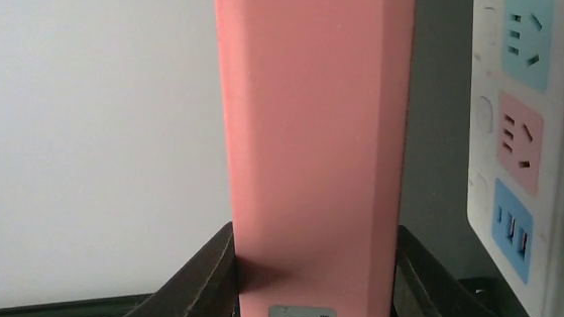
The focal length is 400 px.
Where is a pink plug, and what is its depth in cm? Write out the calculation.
Location: (313, 115)
Opposite edges: (225, 124), (406, 124)
Apparent size = 406 - 225 = 181 px
Real size ≈ 3.3 cm
Depth = focal length * real size / apparent size = 400 * 3.3 / 181 = 7.3 cm
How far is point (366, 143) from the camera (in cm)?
7.0
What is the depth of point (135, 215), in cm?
65.8
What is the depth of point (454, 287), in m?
0.06
